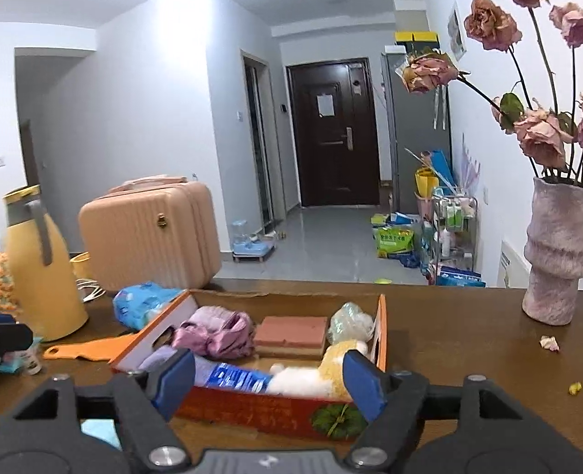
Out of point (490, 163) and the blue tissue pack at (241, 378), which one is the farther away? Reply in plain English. I'd go with point (490, 163).
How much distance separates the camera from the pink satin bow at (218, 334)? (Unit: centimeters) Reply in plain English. 46.6 centimeters.
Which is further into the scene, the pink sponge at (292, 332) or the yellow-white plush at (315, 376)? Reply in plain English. Looks like the pink sponge.
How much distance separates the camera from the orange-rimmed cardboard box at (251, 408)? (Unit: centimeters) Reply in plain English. Somewhere near 32.2 centimeters.
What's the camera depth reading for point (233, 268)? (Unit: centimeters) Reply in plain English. Depth: 292.6 centimeters.
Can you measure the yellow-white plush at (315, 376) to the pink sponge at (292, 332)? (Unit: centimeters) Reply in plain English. Estimated: 12.9 centimeters.
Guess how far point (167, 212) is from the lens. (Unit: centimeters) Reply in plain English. Depth: 62.5 centimeters.
